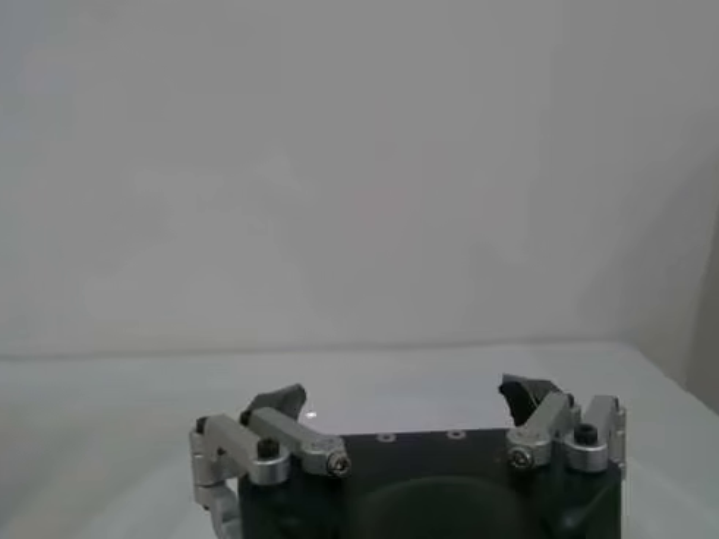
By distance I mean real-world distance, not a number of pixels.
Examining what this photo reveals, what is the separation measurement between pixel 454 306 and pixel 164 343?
330mm

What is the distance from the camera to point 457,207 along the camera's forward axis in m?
0.493

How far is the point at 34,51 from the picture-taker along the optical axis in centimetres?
48.5

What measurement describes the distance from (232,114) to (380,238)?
0.192 m

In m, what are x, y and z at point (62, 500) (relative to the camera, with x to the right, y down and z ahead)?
(-0.188, 0.146, 0.307)

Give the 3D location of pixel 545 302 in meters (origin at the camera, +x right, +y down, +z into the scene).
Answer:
(0.201, 0.036, 0.511)

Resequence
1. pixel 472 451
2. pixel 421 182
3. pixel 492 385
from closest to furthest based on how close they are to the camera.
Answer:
pixel 472 451 < pixel 492 385 < pixel 421 182

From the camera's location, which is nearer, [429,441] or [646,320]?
[429,441]

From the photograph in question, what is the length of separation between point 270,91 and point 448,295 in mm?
275

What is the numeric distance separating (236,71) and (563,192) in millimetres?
345

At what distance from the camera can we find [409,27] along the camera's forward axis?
17.83 inches

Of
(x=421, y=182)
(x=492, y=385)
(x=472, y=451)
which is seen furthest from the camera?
(x=421, y=182)

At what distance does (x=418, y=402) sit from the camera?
407 mm

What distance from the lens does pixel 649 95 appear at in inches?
17.81

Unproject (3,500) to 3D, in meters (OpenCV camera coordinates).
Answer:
(-0.227, 0.148, 0.312)

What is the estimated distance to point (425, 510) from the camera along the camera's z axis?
125mm

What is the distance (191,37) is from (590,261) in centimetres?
45.8

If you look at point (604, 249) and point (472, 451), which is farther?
point (604, 249)

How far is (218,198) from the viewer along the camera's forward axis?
20.05 inches

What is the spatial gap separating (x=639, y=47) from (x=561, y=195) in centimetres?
15.0

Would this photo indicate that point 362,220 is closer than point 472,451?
No

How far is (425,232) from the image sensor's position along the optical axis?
50.2cm

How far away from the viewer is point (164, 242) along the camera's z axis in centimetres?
52.5
